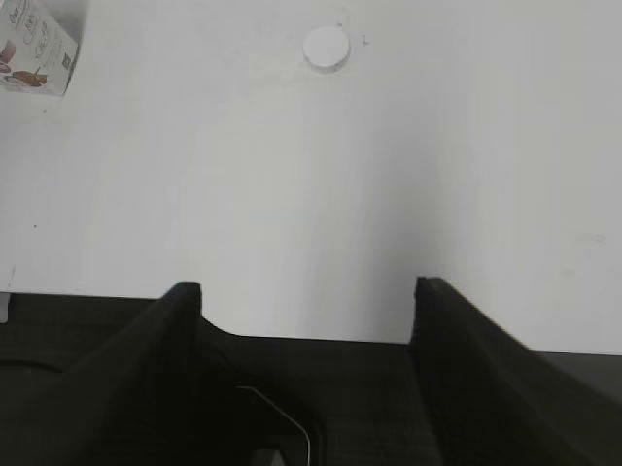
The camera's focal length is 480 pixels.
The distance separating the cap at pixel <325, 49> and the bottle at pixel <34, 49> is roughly 9 in.
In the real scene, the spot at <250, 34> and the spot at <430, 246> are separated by 9 in, point to point.
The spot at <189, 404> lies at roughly 4 in from the camera.
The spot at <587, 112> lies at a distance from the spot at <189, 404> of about 15 in.
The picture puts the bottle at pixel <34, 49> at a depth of 15 in.
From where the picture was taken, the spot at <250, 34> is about 17 in away.
